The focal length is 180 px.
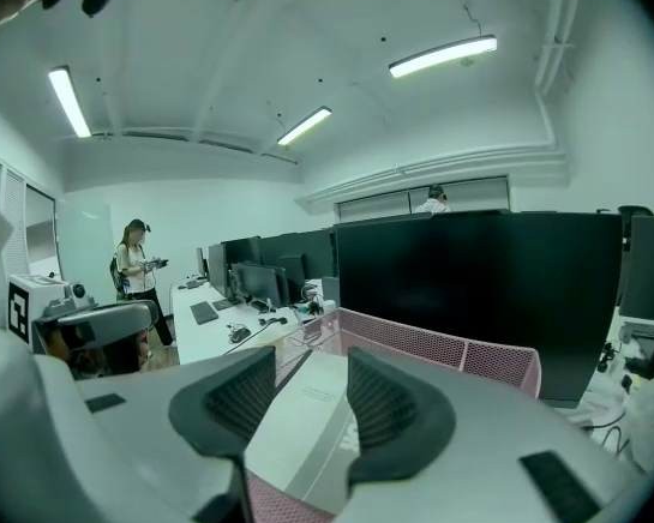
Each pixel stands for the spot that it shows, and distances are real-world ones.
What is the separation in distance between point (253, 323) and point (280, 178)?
3.794m

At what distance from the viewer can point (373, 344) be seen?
0.981 ft

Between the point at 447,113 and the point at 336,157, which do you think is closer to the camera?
the point at 447,113

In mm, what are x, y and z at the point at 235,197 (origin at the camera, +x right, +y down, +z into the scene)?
(-1766, -1244, 3137)

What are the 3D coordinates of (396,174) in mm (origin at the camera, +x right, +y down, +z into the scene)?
(1189, -1450, 2775)

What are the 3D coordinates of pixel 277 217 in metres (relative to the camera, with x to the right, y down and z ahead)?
(-1.082, -0.965, 3.824)

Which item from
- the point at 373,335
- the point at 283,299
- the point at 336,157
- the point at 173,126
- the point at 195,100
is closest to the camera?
the point at 373,335

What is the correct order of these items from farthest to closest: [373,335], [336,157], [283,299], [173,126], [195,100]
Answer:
[336,157], [173,126], [195,100], [283,299], [373,335]

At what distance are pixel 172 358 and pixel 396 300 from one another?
2.387 meters

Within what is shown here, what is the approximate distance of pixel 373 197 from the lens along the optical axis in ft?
12.013

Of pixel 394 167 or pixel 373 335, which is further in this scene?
pixel 394 167

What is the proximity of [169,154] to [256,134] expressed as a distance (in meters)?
1.680

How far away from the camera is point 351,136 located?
127.28 inches

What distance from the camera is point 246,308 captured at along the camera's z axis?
1063mm

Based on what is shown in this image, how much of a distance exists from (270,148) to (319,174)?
129.5 centimetres

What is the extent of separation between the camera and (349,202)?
13.262 ft

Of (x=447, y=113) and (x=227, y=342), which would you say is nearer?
(x=227, y=342)

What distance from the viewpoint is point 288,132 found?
94.45 inches

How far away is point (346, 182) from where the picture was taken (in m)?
3.249

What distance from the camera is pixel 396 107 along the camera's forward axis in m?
2.474

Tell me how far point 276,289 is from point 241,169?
3.310 metres

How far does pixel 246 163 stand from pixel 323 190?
5.661 ft

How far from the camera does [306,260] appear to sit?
1.150m
